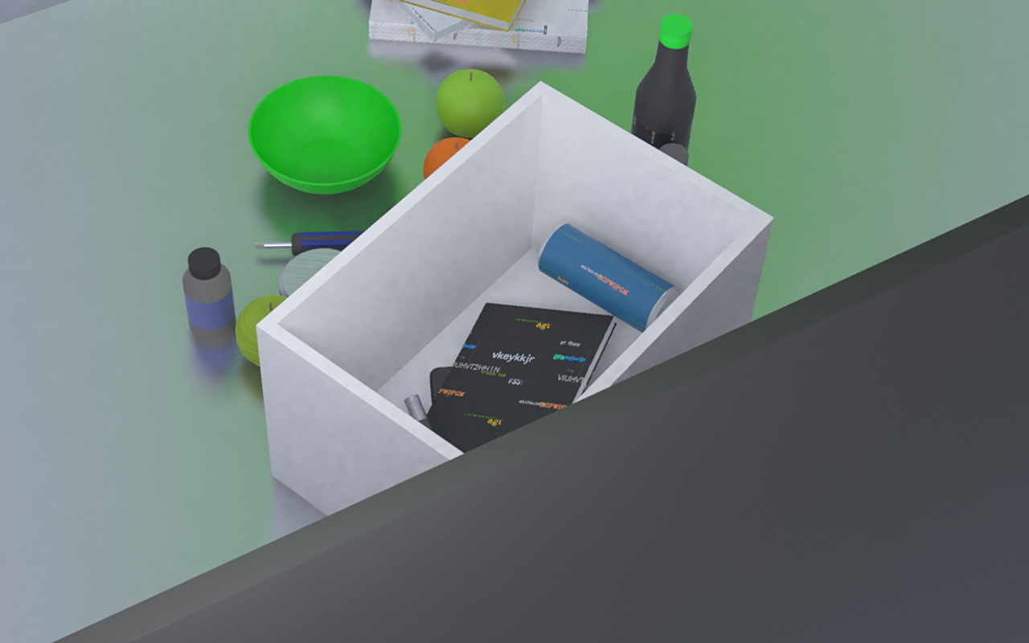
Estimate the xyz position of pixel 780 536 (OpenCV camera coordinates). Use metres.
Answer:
(0.193, 0.156, 1.352)

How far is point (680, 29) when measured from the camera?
1.76m

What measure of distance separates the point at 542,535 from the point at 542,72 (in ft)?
3.24

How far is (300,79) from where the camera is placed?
1.95 meters

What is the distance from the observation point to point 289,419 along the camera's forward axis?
1605 mm

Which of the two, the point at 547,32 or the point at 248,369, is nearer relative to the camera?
the point at 248,369

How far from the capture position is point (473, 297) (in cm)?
183.1

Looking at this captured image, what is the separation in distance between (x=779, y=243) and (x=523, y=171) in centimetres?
30.1

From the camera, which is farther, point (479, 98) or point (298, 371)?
point (479, 98)

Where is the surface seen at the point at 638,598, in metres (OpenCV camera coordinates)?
(0.086, 0.193, 1.296)

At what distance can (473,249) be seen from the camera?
177.2cm

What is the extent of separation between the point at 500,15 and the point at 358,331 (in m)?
0.51

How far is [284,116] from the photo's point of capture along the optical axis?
1955 mm

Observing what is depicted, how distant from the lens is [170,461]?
1708 mm

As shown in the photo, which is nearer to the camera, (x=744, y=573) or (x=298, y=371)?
(x=744, y=573)

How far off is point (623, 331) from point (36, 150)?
645mm

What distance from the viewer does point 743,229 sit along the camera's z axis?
1648mm
